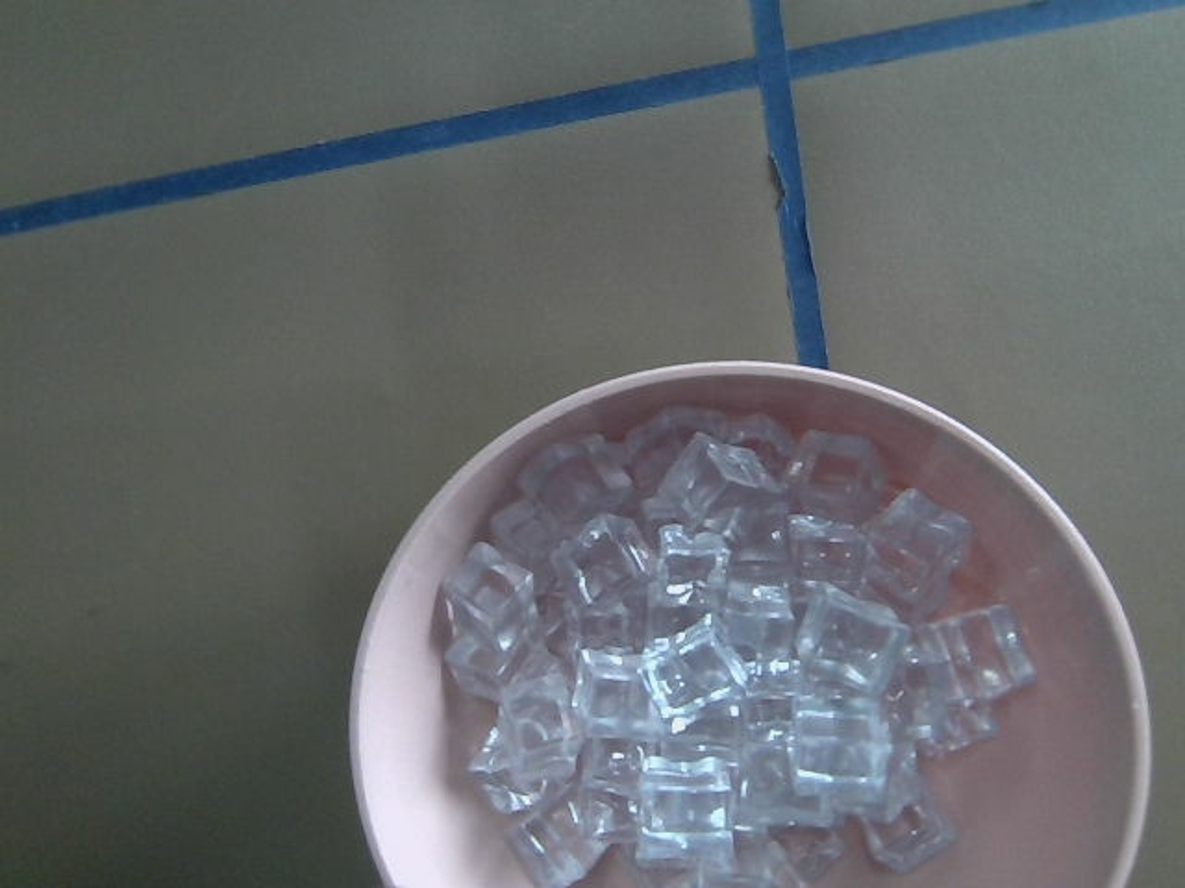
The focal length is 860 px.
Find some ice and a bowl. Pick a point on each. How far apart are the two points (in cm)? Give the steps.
Ice: at (837, 472), depth ≈ 25.4 cm
Bowl: at (1047, 800), depth ≈ 23.8 cm
Offset in the image plane ≈ 10.6 cm
Depth offset = 25.4 − 23.8 = 1.6 cm
Straight-line distance = √(offset in the image plane² + depth offset²) = √(10.6² + 1.6²) = 10.7 cm
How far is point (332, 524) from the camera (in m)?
0.328
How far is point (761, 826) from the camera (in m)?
0.257
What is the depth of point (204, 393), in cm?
32.9
